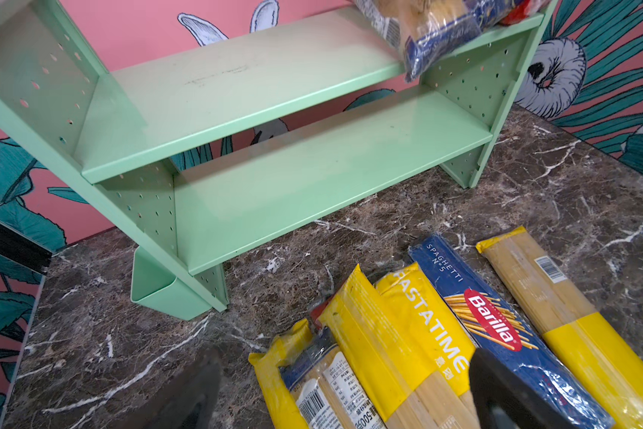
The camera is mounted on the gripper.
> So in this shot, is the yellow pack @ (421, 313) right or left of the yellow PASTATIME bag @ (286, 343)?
right
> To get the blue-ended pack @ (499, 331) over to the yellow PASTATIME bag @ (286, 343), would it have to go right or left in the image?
left
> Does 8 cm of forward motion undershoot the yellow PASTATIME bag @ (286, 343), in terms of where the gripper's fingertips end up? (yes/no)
Yes
